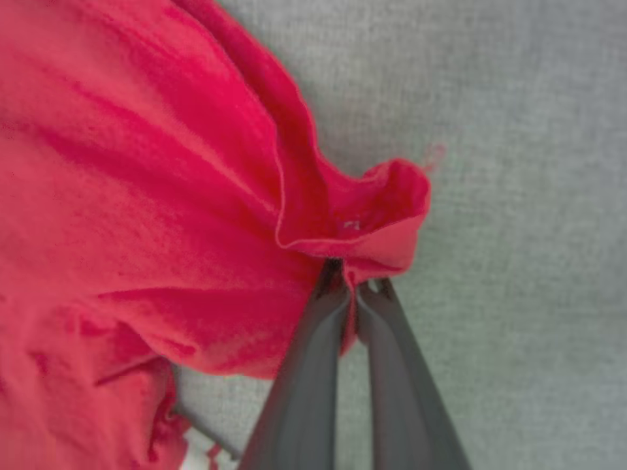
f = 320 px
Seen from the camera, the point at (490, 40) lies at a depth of 0.088m.
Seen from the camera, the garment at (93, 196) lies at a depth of 0.103m.
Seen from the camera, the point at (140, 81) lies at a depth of 0.094m.
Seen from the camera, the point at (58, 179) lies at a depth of 0.103m.
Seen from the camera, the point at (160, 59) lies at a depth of 0.094m.
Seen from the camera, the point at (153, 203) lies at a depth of 0.103m.
